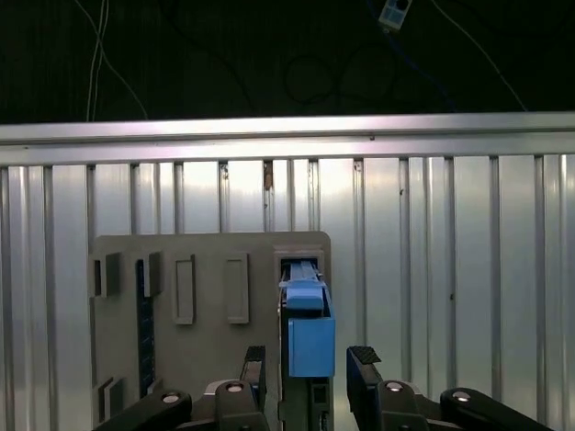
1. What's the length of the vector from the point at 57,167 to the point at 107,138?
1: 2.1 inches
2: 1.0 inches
1
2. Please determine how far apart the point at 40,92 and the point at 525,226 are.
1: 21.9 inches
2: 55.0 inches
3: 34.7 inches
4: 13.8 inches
2
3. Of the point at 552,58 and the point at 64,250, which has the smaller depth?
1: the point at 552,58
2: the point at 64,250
2
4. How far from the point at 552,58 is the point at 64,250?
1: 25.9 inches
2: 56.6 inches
2
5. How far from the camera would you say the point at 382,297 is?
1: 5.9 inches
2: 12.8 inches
2
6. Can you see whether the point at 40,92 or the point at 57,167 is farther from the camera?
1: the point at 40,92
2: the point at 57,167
1
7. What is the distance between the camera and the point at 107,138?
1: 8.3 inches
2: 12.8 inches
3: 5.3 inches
2
